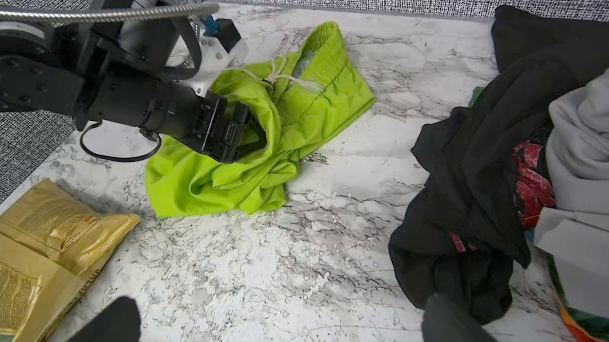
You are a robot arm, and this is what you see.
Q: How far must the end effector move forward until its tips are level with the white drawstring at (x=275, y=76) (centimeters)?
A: 41.2
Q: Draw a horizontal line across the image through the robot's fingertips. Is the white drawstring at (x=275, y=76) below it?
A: no
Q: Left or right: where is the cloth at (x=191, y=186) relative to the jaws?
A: left
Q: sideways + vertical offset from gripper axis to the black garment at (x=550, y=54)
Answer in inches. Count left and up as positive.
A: -11.0, 1.0
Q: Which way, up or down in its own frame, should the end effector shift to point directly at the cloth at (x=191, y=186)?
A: down
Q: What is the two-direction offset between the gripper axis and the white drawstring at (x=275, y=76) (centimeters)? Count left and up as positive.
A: 0.7, -3.9
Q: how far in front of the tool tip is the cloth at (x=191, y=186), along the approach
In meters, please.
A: 0.247
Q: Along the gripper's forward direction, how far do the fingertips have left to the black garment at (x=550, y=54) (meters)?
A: 0.251
